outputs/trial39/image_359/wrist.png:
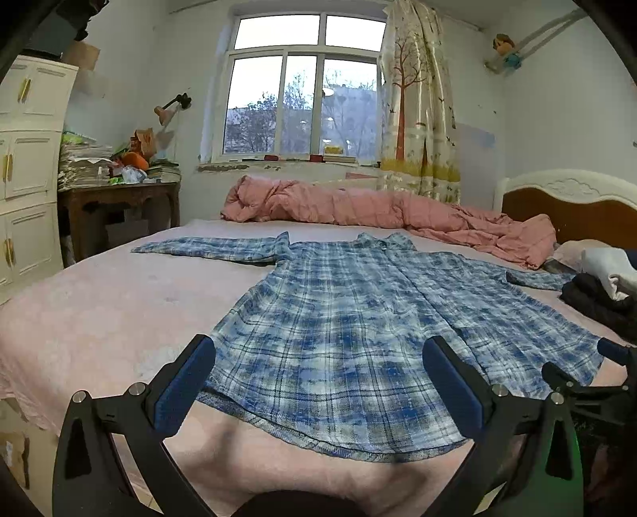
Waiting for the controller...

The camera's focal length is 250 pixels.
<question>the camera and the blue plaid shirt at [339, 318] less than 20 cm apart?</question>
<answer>no</answer>
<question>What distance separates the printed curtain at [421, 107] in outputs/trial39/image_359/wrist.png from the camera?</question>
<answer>roughly 114.9 cm</answer>
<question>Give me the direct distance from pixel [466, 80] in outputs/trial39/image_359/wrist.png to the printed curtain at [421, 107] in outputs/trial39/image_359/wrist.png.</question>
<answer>roughly 69.5 cm</answer>
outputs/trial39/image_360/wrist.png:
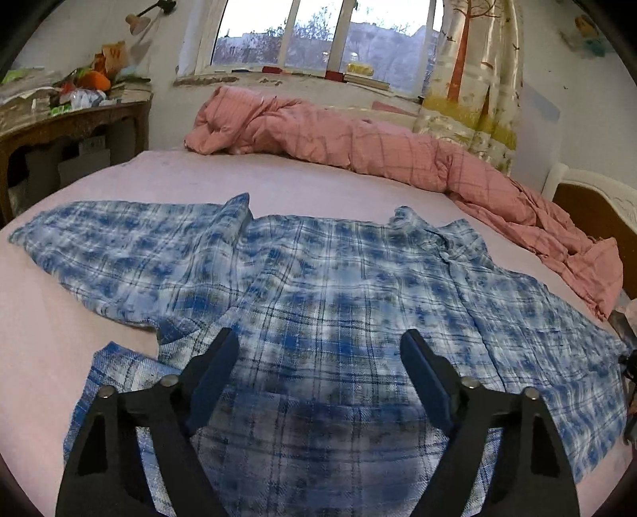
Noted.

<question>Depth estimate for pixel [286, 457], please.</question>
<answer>roughly 9.6 cm</answer>
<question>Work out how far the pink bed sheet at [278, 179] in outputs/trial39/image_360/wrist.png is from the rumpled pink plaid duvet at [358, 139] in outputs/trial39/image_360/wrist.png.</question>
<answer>roughly 34.4 cm</answer>
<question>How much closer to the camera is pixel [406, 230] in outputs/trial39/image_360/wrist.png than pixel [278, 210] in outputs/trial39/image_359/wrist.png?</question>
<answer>80.1 cm</answer>
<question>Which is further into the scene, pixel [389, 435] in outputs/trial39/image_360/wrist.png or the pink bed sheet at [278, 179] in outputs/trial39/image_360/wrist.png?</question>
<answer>the pink bed sheet at [278, 179] in outputs/trial39/image_360/wrist.png</answer>
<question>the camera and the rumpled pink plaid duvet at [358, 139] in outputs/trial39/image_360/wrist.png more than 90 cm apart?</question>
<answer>no</answer>
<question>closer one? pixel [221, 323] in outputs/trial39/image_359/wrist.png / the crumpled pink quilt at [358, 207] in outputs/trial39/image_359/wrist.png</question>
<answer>pixel [221, 323] in outputs/trial39/image_359/wrist.png</answer>
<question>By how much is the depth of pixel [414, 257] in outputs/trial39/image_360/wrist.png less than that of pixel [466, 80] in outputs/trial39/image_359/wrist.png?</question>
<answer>88.1 cm</answer>
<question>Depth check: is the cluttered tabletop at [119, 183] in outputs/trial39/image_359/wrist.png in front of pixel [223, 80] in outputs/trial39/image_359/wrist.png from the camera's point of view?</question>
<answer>yes</answer>
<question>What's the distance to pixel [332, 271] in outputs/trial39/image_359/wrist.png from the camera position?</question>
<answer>roughly 51.8 cm</answer>
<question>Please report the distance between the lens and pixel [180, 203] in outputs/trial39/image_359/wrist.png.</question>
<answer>roughly 151.5 cm</answer>
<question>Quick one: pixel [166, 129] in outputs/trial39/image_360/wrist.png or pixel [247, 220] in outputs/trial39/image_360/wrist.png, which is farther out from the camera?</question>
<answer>pixel [166, 129] in outputs/trial39/image_360/wrist.png</answer>
